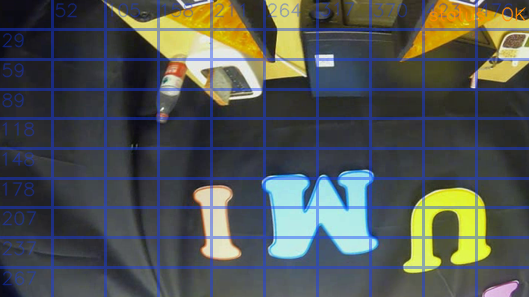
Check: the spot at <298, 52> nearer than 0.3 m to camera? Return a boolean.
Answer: False
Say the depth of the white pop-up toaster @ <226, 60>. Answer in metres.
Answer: Around 0.442 m.
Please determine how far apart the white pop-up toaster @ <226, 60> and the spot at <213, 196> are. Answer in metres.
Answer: Around 0.563 m.
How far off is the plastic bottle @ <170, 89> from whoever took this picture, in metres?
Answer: Around 0.588 m.
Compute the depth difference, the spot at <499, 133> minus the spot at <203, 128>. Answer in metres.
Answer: Around -0.421 m.
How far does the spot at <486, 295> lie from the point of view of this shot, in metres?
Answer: Around 0.402 m.
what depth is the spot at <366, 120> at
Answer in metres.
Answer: Around 0.701 m.
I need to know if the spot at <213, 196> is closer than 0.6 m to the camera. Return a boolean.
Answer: False
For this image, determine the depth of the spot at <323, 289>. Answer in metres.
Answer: Around 0.638 m.
